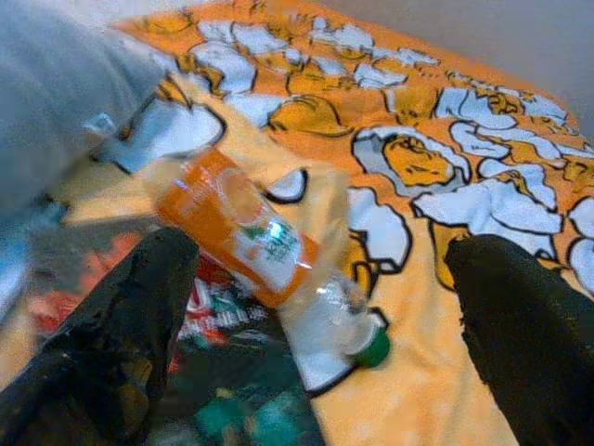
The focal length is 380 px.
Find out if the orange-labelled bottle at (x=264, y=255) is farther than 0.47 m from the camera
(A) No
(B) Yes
(A)
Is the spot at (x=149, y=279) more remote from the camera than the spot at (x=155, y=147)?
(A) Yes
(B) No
(B)
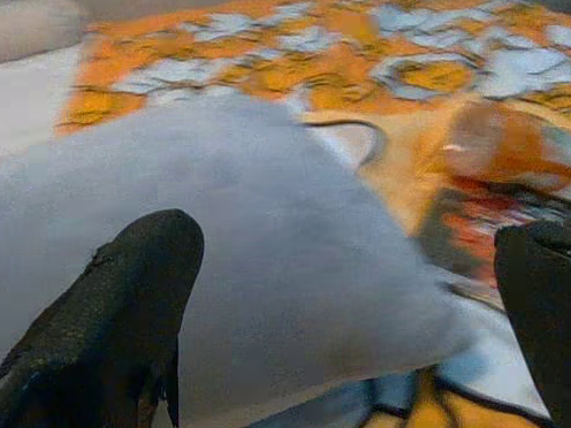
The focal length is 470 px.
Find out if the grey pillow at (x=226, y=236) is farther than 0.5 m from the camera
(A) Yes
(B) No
(B)
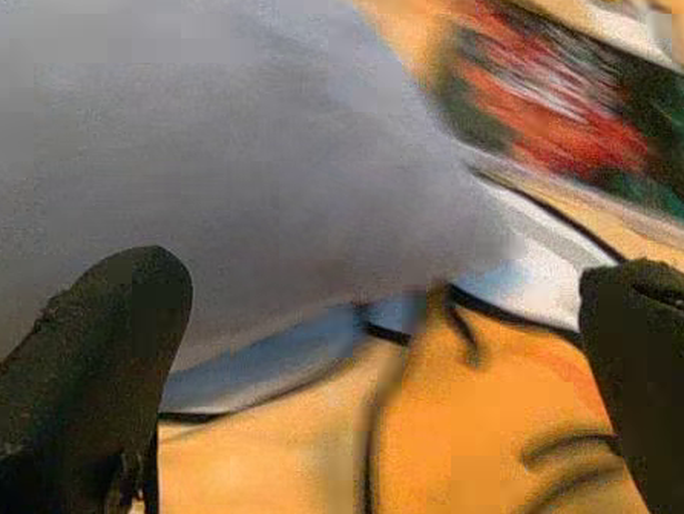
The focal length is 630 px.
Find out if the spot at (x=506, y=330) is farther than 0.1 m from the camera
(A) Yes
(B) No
(A)
